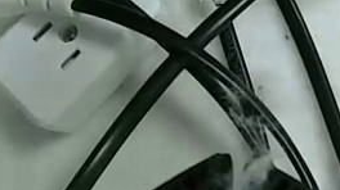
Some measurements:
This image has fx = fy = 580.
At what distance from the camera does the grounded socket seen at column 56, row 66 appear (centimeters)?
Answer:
17 centimeters
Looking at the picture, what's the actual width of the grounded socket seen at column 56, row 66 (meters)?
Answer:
0.03 meters
